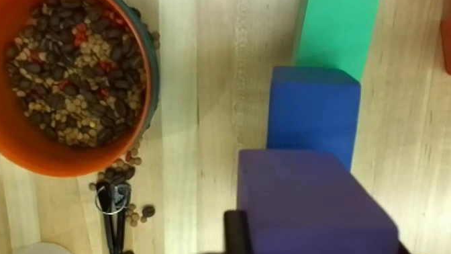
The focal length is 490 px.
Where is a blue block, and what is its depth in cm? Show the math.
Position in the image: (315, 94)
Opposite edges: (269, 111), (357, 120)
Span in the image = √((357 - 269)² + (120 - 111)²) = 88 px
Physical span ≈ 3.6 cm
Depth = focal length · physical span / span in the image = 490 · 3.6 / 88 = 20.0 cm
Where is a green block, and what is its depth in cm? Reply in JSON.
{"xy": [339, 5], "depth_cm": 25.7}
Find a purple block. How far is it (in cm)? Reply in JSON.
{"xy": [324, 232], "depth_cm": 12.7}
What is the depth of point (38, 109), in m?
0.336
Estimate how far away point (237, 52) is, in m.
0.344
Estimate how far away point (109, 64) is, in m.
0.316
